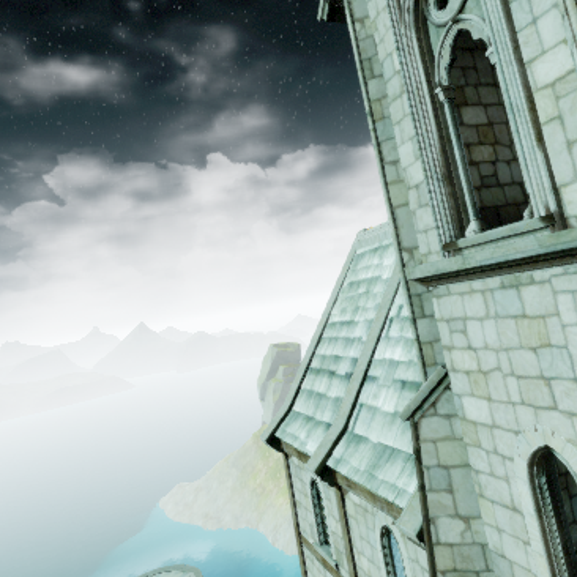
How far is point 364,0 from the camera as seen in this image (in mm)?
7751

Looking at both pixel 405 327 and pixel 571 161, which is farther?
pixel 405 327

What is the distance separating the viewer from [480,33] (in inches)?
231

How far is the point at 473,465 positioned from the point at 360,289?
28.3 feet

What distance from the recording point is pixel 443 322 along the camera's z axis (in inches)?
294

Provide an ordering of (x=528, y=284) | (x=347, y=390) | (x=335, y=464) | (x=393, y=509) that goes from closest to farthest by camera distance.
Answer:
(x=528, y=284), (x=393, y=509), (x=335, y=464), (x=347, y=390)

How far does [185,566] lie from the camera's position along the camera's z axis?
143 ft

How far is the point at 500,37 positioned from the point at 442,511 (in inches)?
257

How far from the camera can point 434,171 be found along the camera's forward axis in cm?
688

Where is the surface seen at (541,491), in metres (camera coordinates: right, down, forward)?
(3.12, 2.43, 6.39)

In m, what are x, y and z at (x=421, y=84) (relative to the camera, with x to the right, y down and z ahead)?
(1.94, -2.97, 6.87)

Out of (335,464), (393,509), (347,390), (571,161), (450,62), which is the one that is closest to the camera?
(571,161)

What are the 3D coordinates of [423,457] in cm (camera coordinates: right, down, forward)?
(203, 245, 780)

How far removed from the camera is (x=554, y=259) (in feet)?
17.3

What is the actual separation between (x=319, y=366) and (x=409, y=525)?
7543mm

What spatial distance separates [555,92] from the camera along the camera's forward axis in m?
4.84

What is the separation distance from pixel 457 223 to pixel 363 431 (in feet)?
21.6

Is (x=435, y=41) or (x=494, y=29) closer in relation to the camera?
(x=494, y=29)

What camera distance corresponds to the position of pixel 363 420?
39.6 ft

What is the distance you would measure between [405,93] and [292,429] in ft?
35.2

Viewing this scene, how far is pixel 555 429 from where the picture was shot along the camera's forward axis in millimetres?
5852

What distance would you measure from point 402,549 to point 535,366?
19.2ft

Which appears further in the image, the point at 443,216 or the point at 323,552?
the point at 323,552
